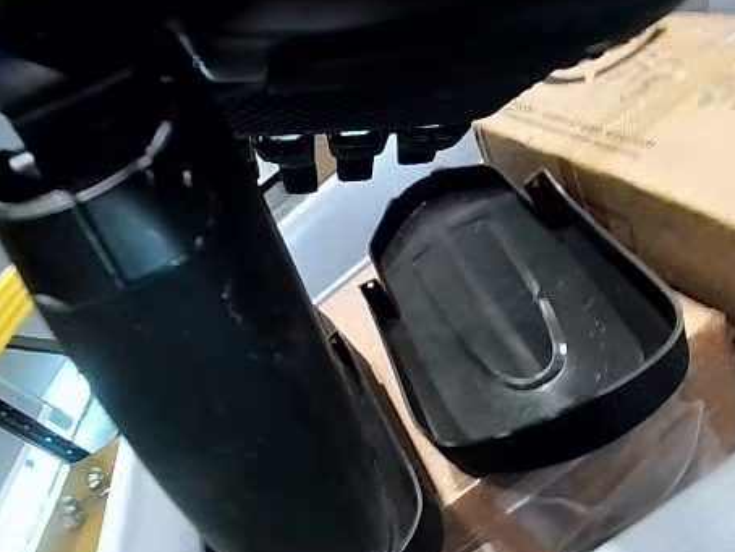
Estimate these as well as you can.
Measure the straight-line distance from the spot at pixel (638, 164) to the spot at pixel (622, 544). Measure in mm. 194 mm
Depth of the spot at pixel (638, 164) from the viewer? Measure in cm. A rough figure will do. 27 cm
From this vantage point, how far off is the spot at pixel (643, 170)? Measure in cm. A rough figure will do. 26 cm
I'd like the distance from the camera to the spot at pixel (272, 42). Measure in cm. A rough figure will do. 5 cm
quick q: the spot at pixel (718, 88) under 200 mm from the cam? No
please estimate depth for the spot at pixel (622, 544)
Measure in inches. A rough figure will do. 5 in
